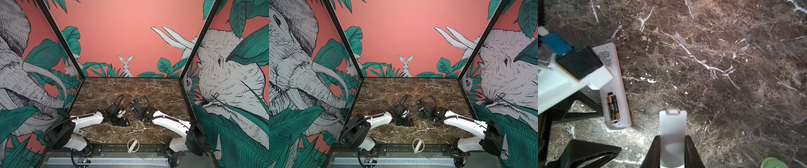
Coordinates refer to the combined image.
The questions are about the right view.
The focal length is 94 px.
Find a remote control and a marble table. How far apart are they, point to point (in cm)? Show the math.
Remote control: pixel (617, 83), depth ≈ 20.7 cm
Marble table: pixel (712, 73), depth ≈ 22.4 cm
Offset in the image plane ≈ 21.8 cm
Depth offset = 22.4 − 20.7 = 1.7 cm
Distance = √(offset in the image plane² + depth offset²) = √(21.8² + 1.7²) = 21.9 cm
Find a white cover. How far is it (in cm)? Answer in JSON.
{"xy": [672, 127], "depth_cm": 8.7}
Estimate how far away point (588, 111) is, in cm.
21.5
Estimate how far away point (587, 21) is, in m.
0.24
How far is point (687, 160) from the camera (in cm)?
6.9
